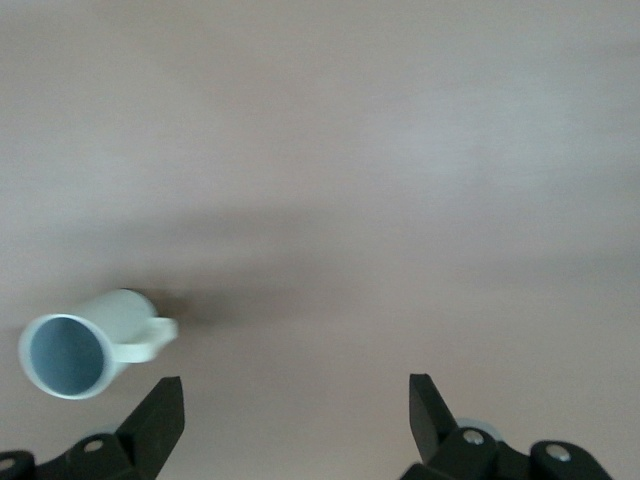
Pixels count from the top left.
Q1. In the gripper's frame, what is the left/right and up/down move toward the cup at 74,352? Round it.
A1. It's 24 centimetres left and 8 centimetres down.

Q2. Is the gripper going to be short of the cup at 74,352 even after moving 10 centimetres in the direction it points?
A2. yes

